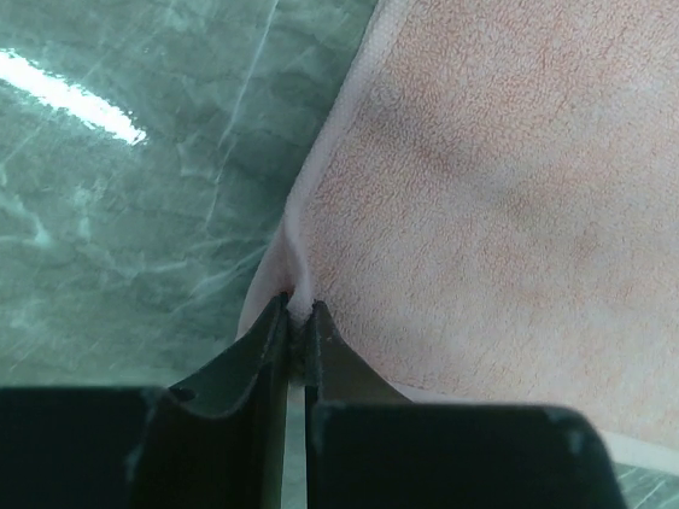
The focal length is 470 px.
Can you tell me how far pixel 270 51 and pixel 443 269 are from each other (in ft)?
0.28

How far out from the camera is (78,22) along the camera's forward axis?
10.8cm

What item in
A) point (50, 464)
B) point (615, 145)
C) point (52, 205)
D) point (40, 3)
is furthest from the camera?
point (615, 145)

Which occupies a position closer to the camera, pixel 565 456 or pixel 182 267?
pixel 565 456

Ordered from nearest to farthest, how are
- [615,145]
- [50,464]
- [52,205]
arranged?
[50,464] → [52,205] → [615,145]

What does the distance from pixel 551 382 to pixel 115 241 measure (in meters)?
0.17

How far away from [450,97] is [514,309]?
0.267ft

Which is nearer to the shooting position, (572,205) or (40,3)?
(40,3)

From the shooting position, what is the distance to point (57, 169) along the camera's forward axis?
122 mm

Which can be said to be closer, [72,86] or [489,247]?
[72,86]

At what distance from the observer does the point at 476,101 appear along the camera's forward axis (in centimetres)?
13.5

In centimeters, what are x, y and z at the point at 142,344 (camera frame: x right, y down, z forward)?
(-6.4, 2.9, 15.1)

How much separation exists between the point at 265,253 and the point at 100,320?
0.06 meters

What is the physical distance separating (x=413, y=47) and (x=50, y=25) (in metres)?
0.09

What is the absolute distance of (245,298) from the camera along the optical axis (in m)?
0.15

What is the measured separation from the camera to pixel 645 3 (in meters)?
0.13

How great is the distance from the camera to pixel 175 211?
134 mm

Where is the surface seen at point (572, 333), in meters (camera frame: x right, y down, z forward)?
(0.090, 0.031, 0.185)

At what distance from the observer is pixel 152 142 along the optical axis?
125 millimetres

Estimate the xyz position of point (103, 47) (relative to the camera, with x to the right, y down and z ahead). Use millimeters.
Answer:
(-58, -51, 112)

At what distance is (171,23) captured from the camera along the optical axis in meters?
0.11

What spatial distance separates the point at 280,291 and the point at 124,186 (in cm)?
5.6

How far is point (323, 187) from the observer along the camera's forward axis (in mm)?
139
